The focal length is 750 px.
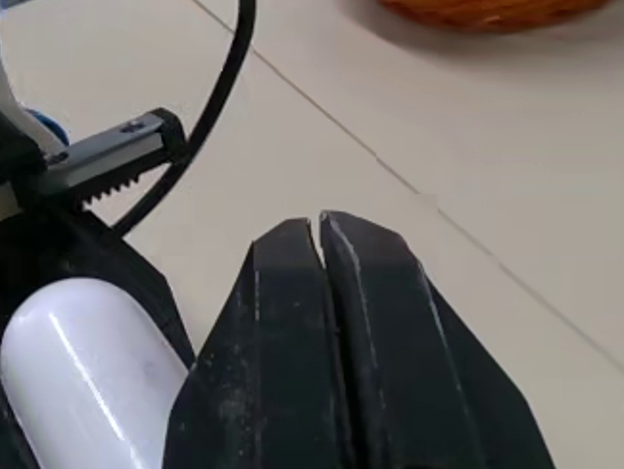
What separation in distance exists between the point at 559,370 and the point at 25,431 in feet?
0.99

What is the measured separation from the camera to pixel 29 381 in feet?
0.35

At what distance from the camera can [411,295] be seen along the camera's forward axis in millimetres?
75

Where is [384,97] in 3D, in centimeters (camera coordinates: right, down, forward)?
(5.0, -9.7, 52.7)

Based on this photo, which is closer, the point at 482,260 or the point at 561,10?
the point at 482,260

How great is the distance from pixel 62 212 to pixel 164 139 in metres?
0.03

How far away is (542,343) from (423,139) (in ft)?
0.55

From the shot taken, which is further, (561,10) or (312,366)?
(561,10)

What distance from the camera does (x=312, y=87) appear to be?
543mm

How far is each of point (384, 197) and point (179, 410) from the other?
0.40 meters

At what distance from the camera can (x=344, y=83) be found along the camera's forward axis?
54.3 centimetres

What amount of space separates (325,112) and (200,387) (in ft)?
1.52

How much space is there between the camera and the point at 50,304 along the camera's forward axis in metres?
0.11

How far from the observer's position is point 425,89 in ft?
1.73

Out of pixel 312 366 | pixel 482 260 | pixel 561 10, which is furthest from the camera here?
pixel 561 10

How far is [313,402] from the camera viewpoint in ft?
0.21

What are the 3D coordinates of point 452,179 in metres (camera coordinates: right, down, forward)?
(0.084, -0.034, 0.462)

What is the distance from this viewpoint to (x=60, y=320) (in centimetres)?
10.9

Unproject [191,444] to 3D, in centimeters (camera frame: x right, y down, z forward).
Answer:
(-1.0, 1.7, 6.3)

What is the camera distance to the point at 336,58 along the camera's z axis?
0.57m

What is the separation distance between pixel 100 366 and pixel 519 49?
0.50 meters

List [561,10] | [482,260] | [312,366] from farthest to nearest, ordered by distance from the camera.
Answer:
1. [561,10]
2. [482,260]
3. [312,366]
